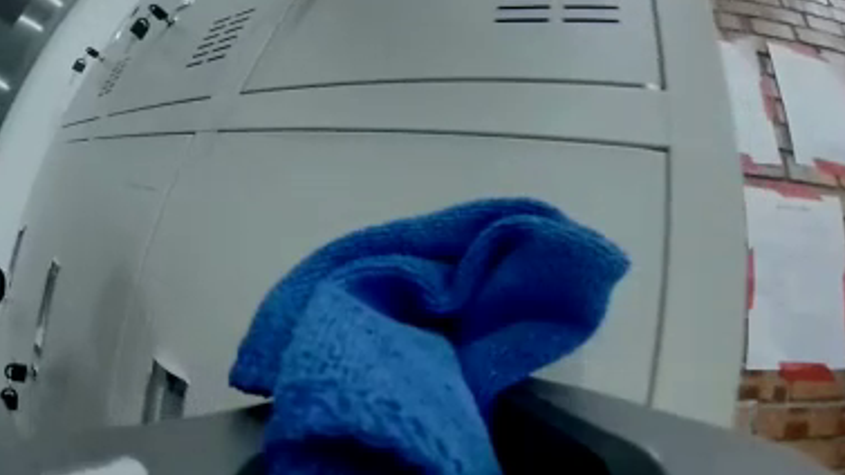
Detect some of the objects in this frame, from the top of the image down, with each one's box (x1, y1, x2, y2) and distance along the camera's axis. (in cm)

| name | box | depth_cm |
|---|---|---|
| white paper sheet | [722, 38, 782, 166] | 51.3 |
| grey metal locker | [112, 132, 666, 423] | 16.5 |

